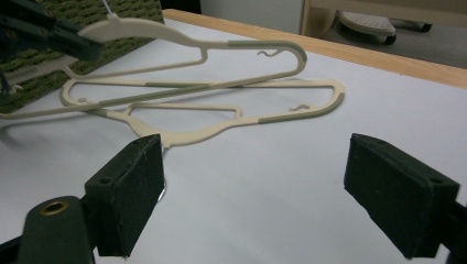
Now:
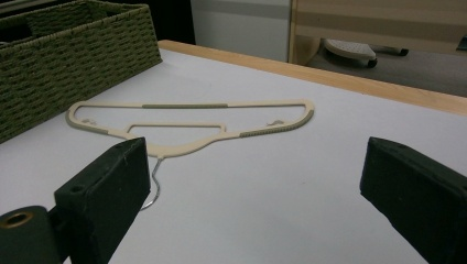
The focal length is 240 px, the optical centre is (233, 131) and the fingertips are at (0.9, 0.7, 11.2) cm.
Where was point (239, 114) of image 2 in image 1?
[257, 97]
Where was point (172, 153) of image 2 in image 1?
[180, 141]
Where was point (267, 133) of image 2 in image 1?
[290, 120]
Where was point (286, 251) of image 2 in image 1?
out of view
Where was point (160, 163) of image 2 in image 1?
[166, 152]
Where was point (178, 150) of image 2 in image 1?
[187, 137]
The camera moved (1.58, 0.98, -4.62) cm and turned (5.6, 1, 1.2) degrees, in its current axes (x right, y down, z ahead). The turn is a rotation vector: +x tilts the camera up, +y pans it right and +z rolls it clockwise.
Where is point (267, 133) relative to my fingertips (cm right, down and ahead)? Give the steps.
Match in image 1: (290, 120)
Lens distortion: small
Without the rotation = (290, 120) rotated by (-5.6, -1, -1.2) degrees = (286, 142)
Parallax in x = 286 - 267 = 19 px
Pixels from centre = 286 - 233 = 53 px
Depth = (focal length · move right - pixels from centre · move ahead) / parallax = (240 · 1.58 - 53 · (-4.62)) / 19 = (379.2 - (-244.86)) / 19 = 624.06 / 19 = 32.8 cm
Right of the camera = (x - centre x) · depth / focal length = (267 - 233) · 32.8 / 240 = 4.6 cm
Down from the camera = (y - centre y) · depth / focal length = (133 - 131) · 32.8 / 240 = 0.3 cm
Offset = (right, down, depth) - fingertips = (4.6, 0.3, 32.8) - (0.9, 0.7, 11.2) = (3.7, -0.4, 21.6) cm
Between the fingers? no
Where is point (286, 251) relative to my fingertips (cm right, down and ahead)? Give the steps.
Match in image 1: out of view, so can't triangulate
Depth ≈ 21.1 cm
Right of the camera = (x - centre x) · depth / focal length = (286 - 233) · 21.1 / 240 = 4.7 cm
Down from the camera = (y - centre y) · depth / focal length = (251 - 131) · 21.1 / 240 = 10.6 cm
Offset = (right, down, depth) - fingertips = (4.7, 10.6, 21.1) - (0.9, 0.7, 11.2) = (3.8, 9.9, 9.9) cm
Between the fingers? no
